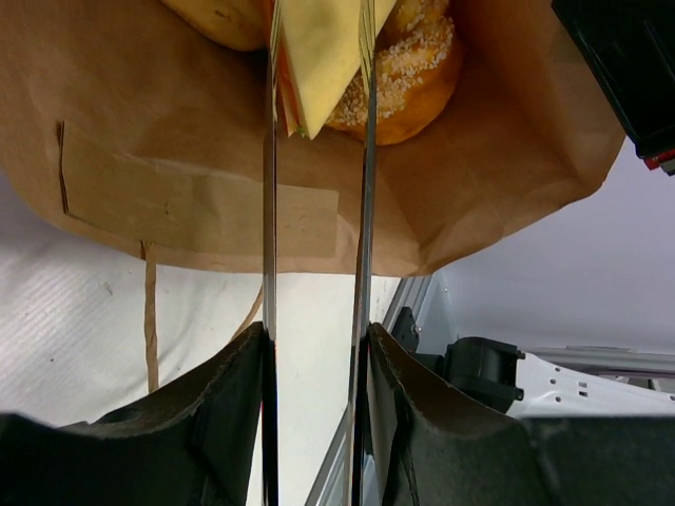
Find the depth of the spot at [609, 251]. Answer in millimeters. Tell me briefly. -> Around 627 mm.
Point to the sesame bun. -> [417, 79]
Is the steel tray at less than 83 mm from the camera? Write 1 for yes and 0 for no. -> I don't see any steel tray in this image.
How far does the camera sit from the yellow slice in millimeters? Tell me briefly. -> Approximately 206 mm.
